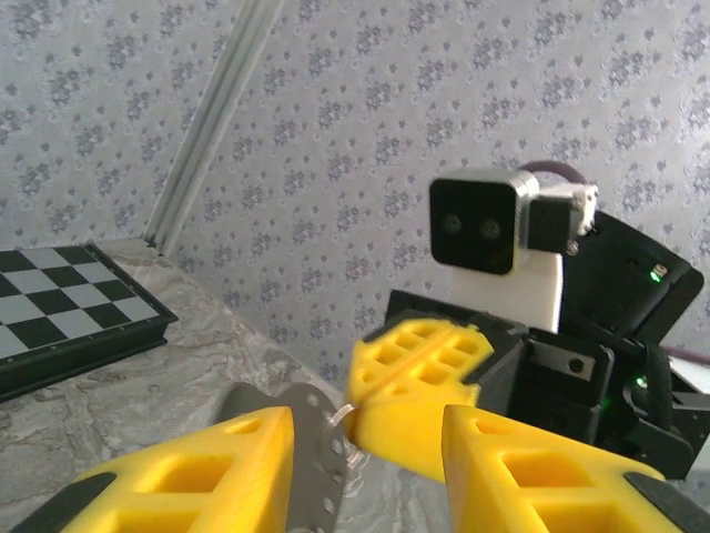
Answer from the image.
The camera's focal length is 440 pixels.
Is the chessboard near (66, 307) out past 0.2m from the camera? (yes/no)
Yes
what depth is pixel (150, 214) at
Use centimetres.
Around 81.3cm
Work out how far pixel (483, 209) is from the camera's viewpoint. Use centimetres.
Around 18.1cm
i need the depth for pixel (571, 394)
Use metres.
Around 0.178m
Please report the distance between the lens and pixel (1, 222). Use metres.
Around 0.568m
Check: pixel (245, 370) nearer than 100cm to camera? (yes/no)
Yes
